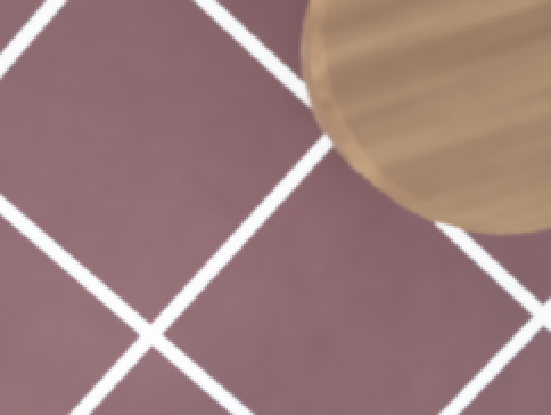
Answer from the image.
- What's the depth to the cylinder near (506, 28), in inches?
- 3.4 inches.
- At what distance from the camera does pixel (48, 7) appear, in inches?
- 4.7 inches.
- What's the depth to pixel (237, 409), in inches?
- 4.9 inches.
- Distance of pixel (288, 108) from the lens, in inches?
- 4.7 inches.
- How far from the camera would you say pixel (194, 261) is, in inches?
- 4.8 inches.
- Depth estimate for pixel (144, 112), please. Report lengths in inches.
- 4.7 inches.
